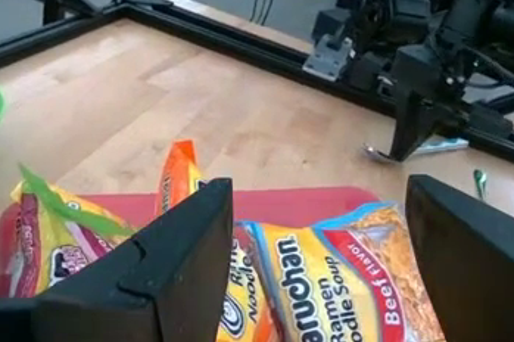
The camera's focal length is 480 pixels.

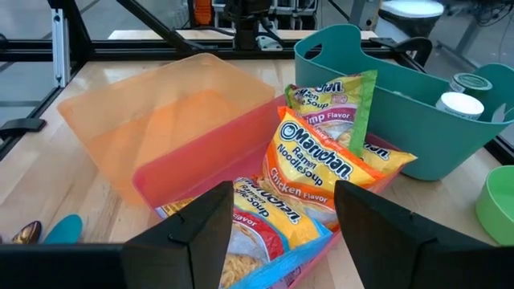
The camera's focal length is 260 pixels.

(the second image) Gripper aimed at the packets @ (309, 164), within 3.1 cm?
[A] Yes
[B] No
B
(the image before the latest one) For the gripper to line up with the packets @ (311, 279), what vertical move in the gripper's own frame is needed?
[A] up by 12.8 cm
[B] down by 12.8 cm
B
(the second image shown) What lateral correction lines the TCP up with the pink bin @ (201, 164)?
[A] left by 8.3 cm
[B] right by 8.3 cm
A
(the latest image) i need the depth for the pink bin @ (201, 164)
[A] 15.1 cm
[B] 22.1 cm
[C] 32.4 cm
C
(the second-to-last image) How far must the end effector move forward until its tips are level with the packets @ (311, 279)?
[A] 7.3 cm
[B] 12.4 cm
B
